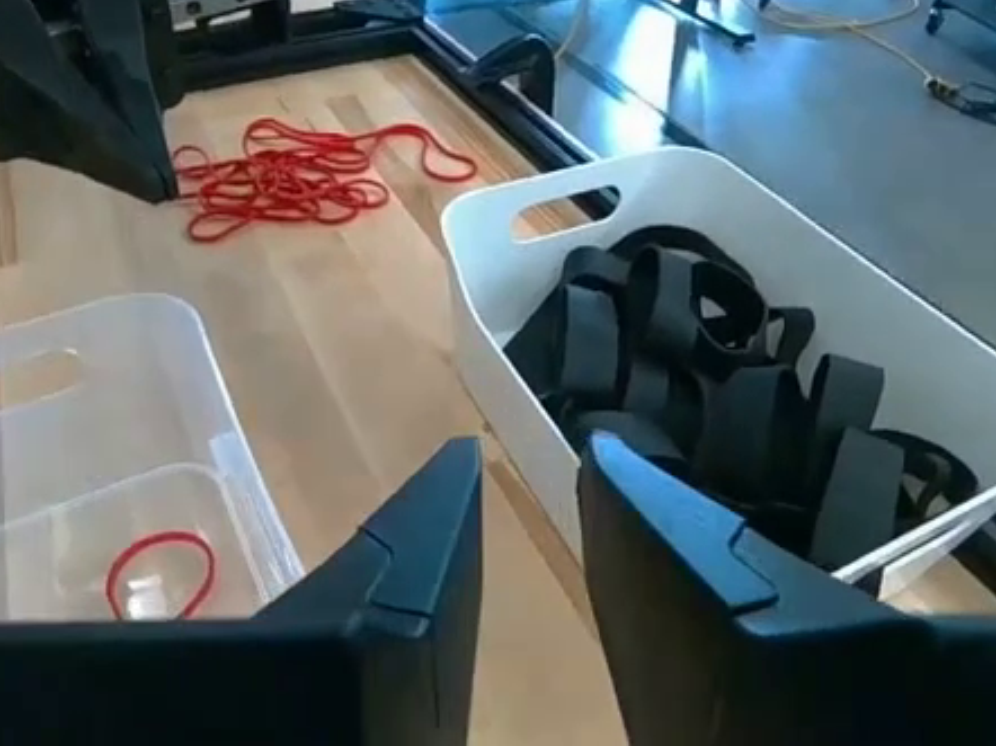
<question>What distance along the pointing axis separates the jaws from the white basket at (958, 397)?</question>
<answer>Close to 130 millimetres.</answer>
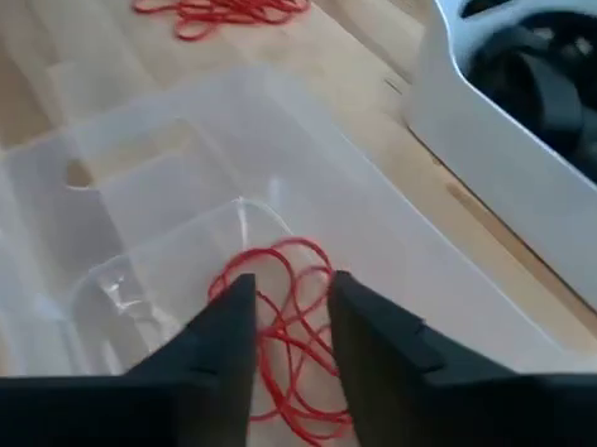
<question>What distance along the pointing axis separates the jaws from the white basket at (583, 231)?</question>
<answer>Close to 75 millimetres.</answer>
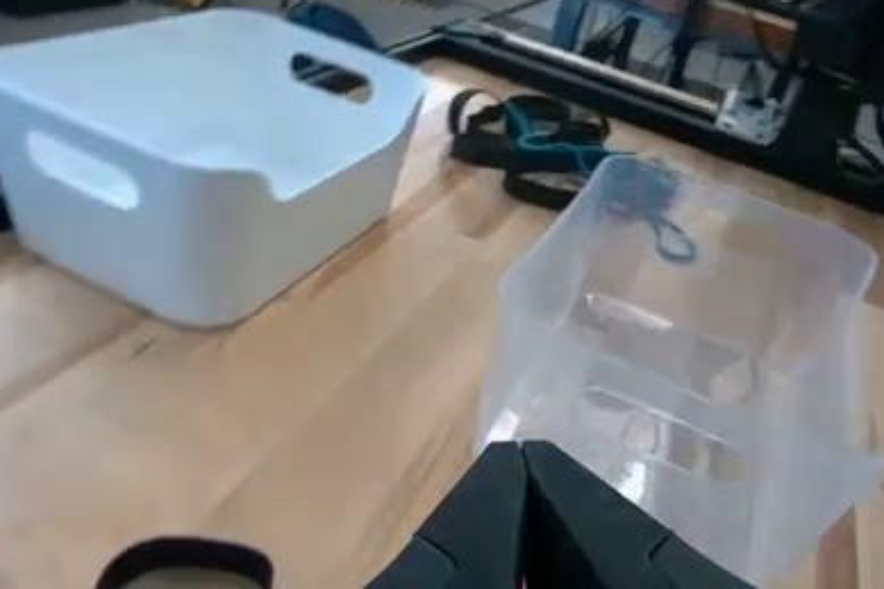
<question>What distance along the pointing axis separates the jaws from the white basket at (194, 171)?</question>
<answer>Close to 177 millimetres.</answer>
